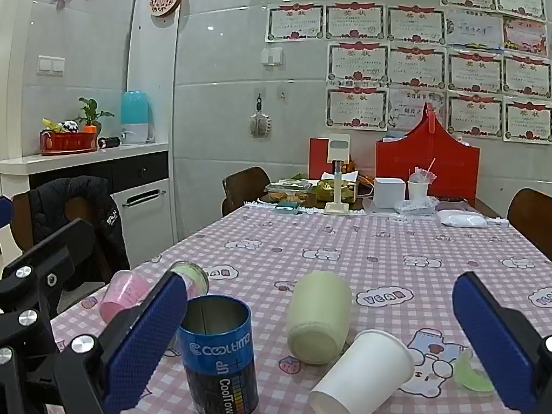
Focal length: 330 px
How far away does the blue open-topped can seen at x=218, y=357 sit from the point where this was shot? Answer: approx. 225 millimeters
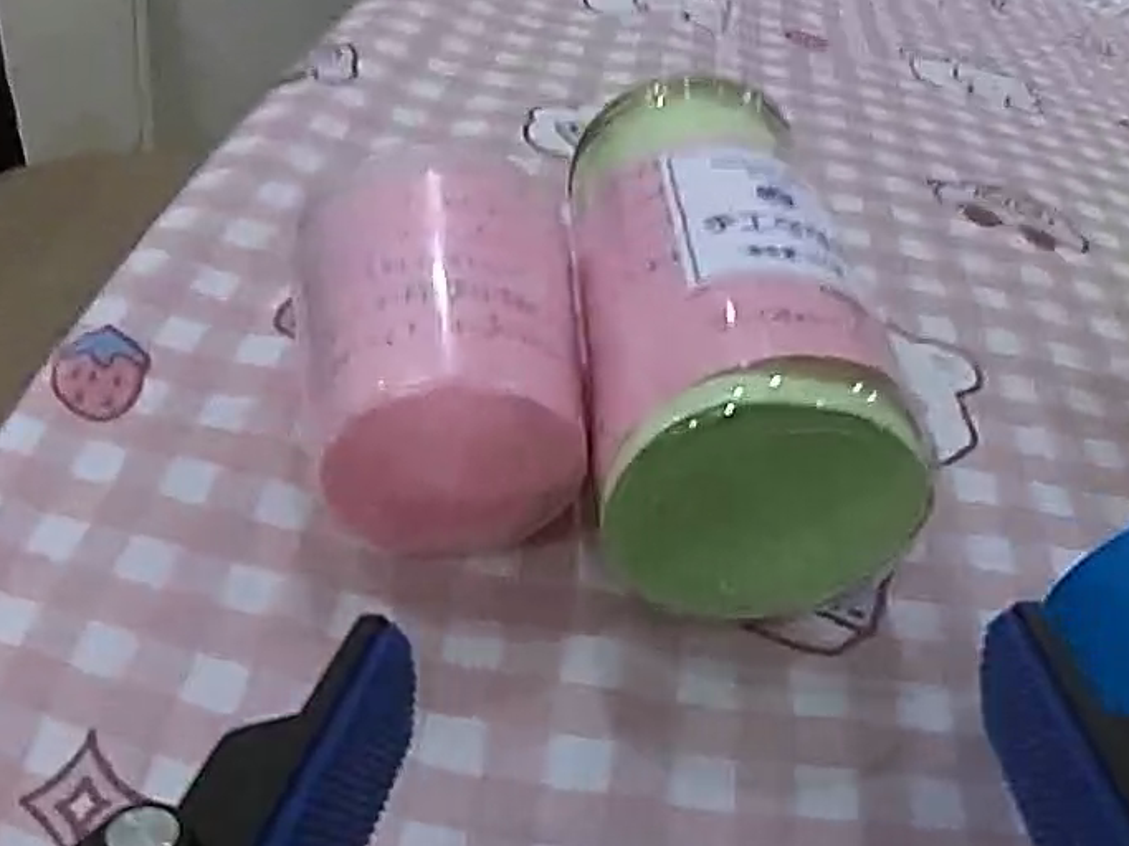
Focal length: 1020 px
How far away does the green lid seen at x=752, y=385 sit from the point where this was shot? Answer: approx. 178 millimeters
